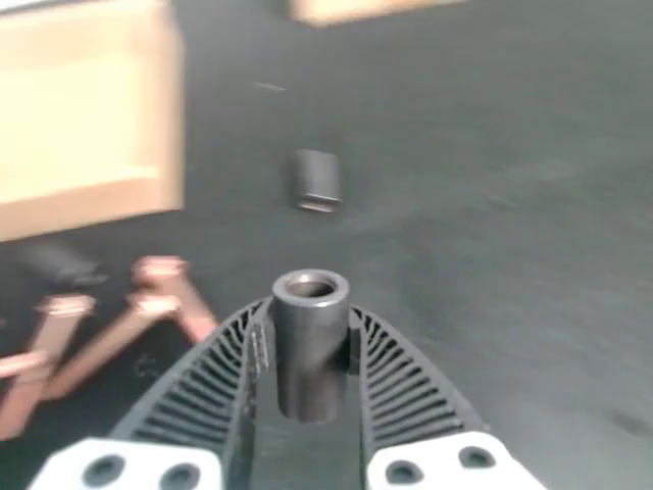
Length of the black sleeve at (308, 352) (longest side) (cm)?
4.2 cm
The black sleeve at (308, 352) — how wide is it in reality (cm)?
1.8 cm
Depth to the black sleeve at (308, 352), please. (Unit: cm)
11.9 cm
